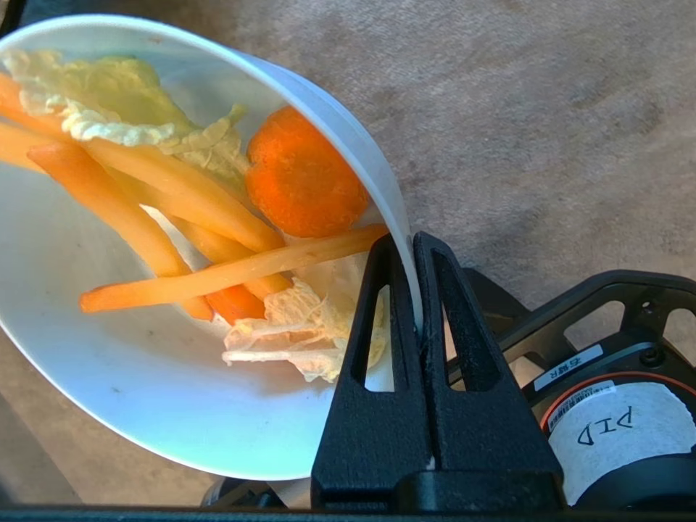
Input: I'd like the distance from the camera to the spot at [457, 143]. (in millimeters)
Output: Around 707 millimeters.
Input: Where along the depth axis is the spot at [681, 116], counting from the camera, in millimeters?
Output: Close to 640 millimeters.
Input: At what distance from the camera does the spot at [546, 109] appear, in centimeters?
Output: 66.8 centimeters or so.
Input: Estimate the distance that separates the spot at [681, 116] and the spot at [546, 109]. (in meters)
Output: I get 0.192 meters.
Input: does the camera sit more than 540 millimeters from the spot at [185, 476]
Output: yep
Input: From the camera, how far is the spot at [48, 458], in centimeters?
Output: It's 116.3 centimeters away.
